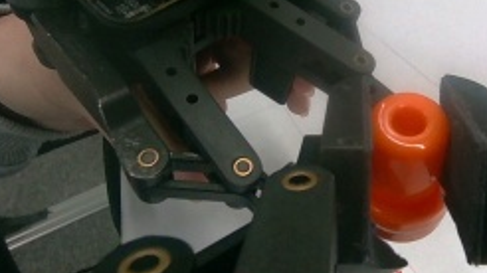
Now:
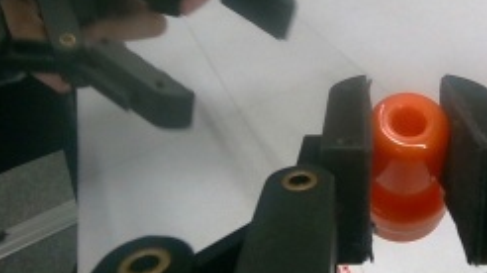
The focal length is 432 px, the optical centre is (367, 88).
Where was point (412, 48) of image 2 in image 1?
[461, 39]
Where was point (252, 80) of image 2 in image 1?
hidden
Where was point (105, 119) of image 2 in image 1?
hidden
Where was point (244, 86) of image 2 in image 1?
hidden
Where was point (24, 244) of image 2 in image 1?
[65, 222]
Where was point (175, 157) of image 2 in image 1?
hidden
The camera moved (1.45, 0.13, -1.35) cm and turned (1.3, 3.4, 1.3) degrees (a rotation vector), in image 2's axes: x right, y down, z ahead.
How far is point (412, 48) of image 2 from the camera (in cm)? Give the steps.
In image 1: (461, 39)
Lens distortion: small
With the camera's turn undone = (461, 39) rotated by (-1.3, -3.4, -1.3) degrees = (433, 48)
Parallax in x = 433 - 412 = 21 px
Pixels from centre = 433 - 367 = 66 px
Depth = (focal length × move right - pixels from centre × move ahead) / parallax = (432 × 1.45 - 66 × (-1.35)) / 21 = (626.4 - (-89.1)) / 21 = 715.5 / 21 = 34.1 cm
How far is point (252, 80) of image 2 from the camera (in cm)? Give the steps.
In image 1: hidden, so can't triangulate
Depth by eye ≈ 33.7 cm
